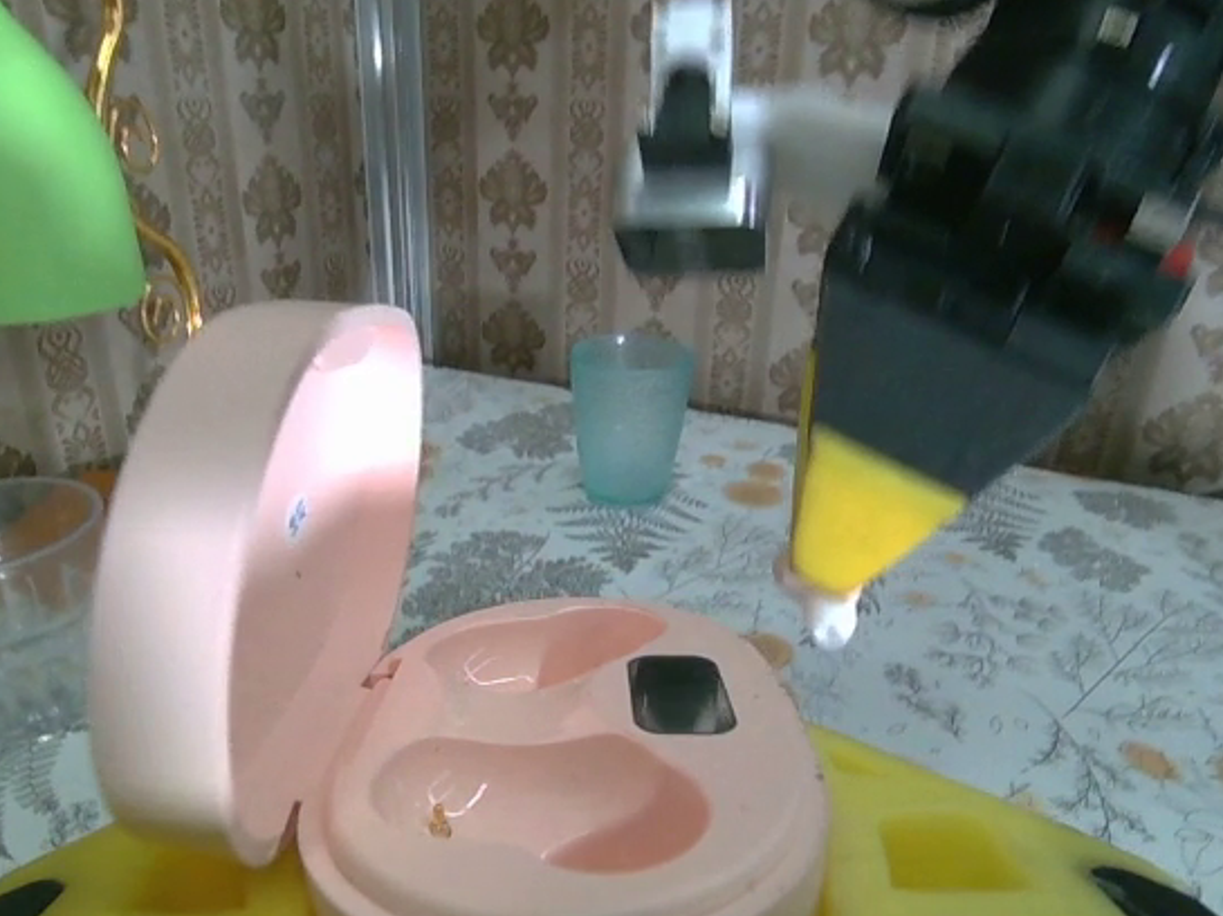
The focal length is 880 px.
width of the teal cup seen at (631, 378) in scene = 6.7 centimetres
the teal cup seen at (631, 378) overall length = 11.2 centimetres
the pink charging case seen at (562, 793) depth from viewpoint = 6.1 centimetres
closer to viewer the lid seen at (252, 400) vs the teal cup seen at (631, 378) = The lid
